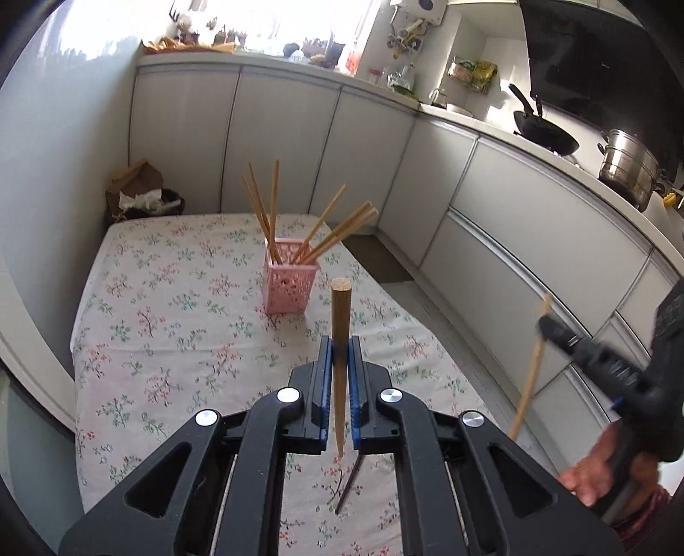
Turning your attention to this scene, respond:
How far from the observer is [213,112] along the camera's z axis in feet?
2.347

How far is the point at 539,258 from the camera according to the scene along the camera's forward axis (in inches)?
25.36

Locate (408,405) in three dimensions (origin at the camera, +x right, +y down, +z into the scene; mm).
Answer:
(20, 38, 71)

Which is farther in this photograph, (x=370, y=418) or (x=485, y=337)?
(x=485, y=337)

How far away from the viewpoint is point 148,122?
2.011 feet

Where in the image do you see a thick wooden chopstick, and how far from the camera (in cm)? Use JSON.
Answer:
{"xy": [340, 324], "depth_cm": 10.9}

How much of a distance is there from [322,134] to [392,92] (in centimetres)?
37.0

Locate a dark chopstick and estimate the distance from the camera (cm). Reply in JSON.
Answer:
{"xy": [349, 483], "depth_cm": 23.6}

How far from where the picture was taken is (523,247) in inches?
27.26

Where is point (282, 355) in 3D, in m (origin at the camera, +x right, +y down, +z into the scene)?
(-0.086, 0.109, 0.366)

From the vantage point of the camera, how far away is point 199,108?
0.680 meters

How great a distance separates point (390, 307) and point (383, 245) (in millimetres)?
930

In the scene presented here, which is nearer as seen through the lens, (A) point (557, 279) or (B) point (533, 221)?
(A) point (557, 279)

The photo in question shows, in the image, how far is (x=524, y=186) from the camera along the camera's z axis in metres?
0.660

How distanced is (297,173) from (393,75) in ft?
2.948

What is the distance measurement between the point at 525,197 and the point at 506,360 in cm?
55.3

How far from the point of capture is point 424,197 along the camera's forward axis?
3.516 feet

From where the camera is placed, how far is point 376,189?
124.5cm

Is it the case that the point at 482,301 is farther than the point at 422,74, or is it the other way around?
the point at 422,74

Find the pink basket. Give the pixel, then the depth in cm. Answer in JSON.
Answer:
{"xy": [288, 284], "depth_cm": 39.0}

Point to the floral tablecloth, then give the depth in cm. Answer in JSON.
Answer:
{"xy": [170, 299], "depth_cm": 36.9}
